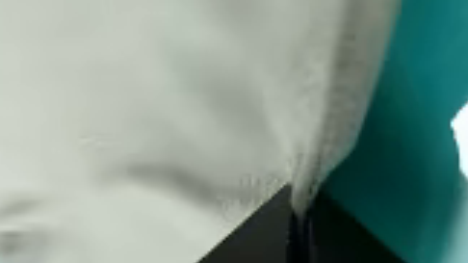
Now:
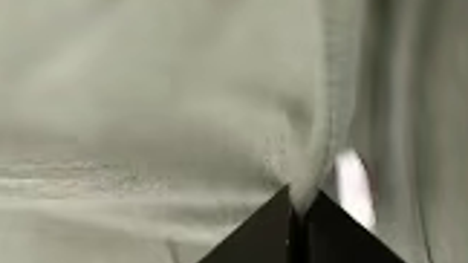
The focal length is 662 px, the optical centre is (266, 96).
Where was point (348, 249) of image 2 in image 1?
on the gripper
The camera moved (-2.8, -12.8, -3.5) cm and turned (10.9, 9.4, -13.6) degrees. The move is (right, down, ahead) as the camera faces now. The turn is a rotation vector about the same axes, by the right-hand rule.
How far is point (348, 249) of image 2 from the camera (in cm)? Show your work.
In image 1: it moves with the camera, so can't triangulate
Depth ≈ 12.5 cm
